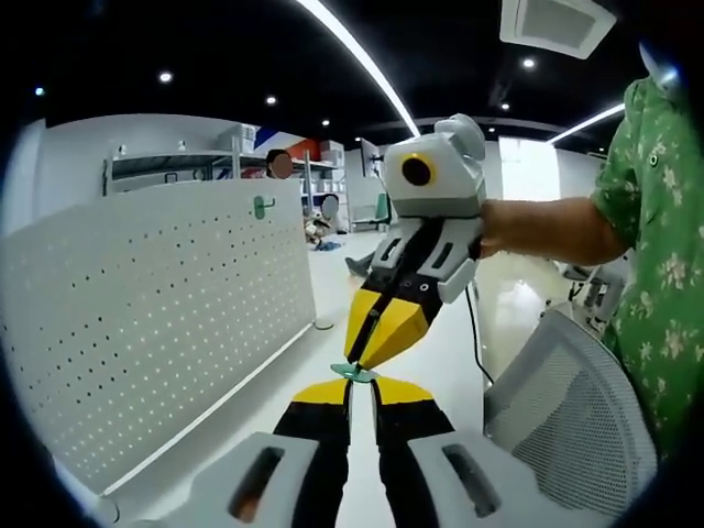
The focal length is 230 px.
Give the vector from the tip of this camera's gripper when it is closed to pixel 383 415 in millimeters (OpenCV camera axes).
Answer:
(12, 3, -52)

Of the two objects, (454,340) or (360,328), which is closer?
(360,328)

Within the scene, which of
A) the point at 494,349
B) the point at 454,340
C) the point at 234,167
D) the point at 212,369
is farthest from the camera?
the point at 234,167

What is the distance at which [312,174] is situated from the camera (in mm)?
4173

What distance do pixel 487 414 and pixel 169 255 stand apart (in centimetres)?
53.2

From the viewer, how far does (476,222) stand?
0.15 m

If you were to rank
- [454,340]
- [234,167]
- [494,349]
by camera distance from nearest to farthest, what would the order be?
1. [454,340]
2. [494,349]
3. [234,167]

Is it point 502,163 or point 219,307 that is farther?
point 502,163

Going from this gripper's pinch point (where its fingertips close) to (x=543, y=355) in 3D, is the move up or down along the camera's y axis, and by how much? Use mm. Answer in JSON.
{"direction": "down", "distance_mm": 65}

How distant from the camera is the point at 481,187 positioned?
15.5cm

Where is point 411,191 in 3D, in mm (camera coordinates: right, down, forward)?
(42, -60, 169)

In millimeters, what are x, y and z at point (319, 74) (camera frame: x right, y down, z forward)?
(-517, -2659, 2303)

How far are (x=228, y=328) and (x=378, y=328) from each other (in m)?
0.33

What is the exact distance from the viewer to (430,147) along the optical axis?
0.14 metres

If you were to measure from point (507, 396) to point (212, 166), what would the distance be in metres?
3.41

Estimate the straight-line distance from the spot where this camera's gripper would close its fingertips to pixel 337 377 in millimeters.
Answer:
315

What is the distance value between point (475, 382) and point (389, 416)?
1.184ft

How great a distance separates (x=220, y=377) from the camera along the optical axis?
32.3 cm

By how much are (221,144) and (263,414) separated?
3.21 metres

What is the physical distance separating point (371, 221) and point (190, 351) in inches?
78.57

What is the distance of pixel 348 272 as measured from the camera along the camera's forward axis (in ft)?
3.34

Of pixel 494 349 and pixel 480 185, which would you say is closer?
pixel 480 185

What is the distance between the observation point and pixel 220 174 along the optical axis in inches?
101.03

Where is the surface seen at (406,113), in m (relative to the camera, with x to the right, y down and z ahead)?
(0.851, -2.707, 3.325)

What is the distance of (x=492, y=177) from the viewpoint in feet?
15.46

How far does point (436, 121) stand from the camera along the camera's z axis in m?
3.98

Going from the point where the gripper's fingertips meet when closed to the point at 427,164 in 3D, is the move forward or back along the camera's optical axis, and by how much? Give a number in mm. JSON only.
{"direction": "forward", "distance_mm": 20}
